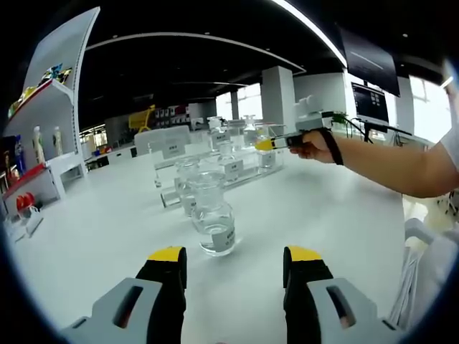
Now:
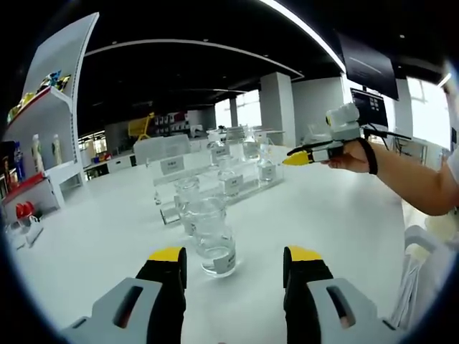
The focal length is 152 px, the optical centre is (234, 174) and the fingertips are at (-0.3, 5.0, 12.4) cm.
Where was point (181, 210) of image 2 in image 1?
[182, 190]
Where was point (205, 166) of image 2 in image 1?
[206, 152]
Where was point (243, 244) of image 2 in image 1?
[242, 225]
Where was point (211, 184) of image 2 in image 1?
[212, 168]
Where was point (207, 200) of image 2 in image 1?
[207, 173]
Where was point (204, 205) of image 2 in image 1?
[203, 177]
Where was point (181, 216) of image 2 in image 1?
[182, 198]
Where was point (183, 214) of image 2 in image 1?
[184, 196]
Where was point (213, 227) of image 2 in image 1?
[212, 199]
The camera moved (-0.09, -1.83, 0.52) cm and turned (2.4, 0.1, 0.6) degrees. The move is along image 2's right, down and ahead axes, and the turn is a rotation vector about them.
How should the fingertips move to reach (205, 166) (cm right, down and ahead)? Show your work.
In image 1: (206, 152)
Lens distortion: small
Without the rotation = (206, 152) rotated by (-2.4, -0.1, -0.6) degrees = (206, 159)
Shift in y = 159 - 166 = -7 px, too small to triangulate
Depth ≈ 33.6 cm
Right of the camera = (x - centre x) * depth / focal length = (205 - 234) * 33.6 / 152 = -6.4 cm
Down from the camera = (y - centre y) * depth / focal length = (166 - 174) * 33.6 / 152 = -1.8 cm
From the fingertips = (right, down, depth) - fingertips = (-6.4, -1.8, 33.6) - (-0.3, 5.0, 12.4) = (-6.1, -6.8, 21.2) cm
If I closed now, would that point be between the fingertips? no
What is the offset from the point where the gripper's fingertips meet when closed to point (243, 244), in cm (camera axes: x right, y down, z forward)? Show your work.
In image 1: (242, 225)
Lens distortion: too large to triangulate
Depth ≈ 20.2 cm
Right of the camera ≈ 1.3 cm
Down from the camera ≈ 10.0 cm
From the fingertips = (right, down, depth) - fingertips = (1.3, 10.0, 20.2) - (-0.3, 5.0, 12.4) = (1.6, 5.0, 7.8) cm
If I closed now, would that point be between the fingertips? no
